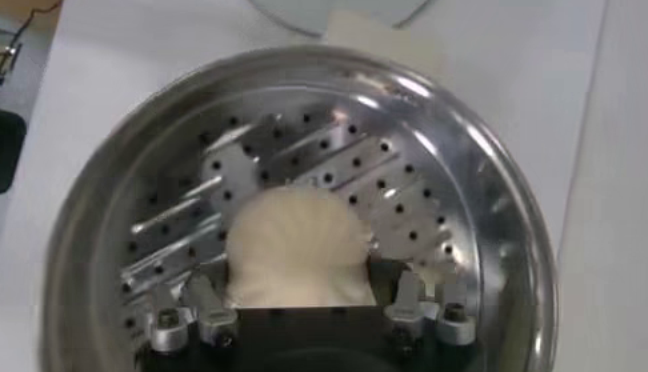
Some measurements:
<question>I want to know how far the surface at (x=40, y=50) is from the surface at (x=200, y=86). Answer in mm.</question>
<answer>About 863 mm.</answer>
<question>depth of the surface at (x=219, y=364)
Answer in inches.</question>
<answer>Estimated at 5 in.</answer>
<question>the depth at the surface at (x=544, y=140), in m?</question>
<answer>Roughly 0.53 m from the viewpoint.</answer>
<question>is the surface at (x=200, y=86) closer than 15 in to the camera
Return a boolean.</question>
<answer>True</answer>
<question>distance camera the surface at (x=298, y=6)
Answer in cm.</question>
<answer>Roughly 47 cm.</answer>
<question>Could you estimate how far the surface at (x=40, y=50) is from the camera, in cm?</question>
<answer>Estimated at 88 cm.</answer>
